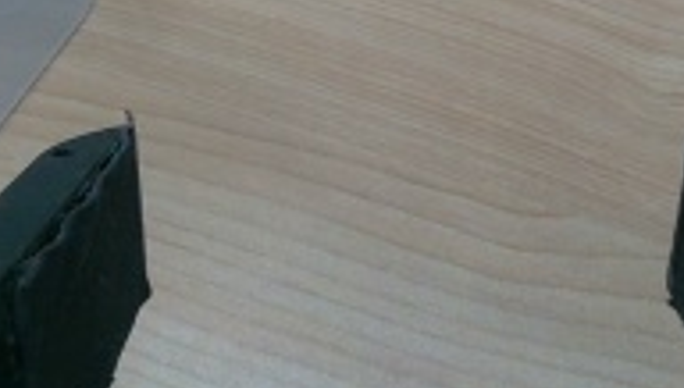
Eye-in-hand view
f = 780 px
What's the distance to point 628,211 from the camera position?
Answer: approximately 192mm
Work out how far point 407,161 is from the camera's viewpoint.
Answer: approximately 202mm
I'd like the distance from the camera to point 97,151.
Answer: approximately 91mm
What's the range from the camera to point 322,254?
Answer: approximately 189mm
What depth would a depth sensor at the camera report for point 589,226?
Answer: approximately 190mm
